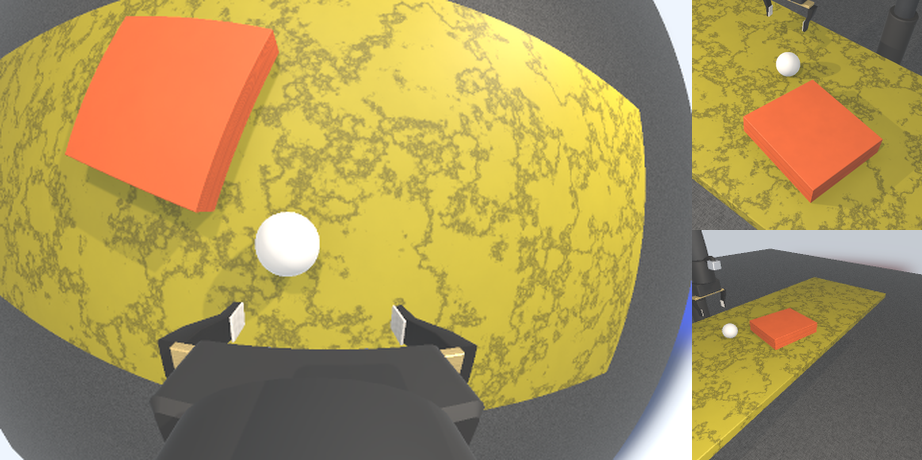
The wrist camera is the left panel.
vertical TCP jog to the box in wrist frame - up: 16 cm
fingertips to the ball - 7 cm
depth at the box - 21 cm
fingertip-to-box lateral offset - left: 14 cm
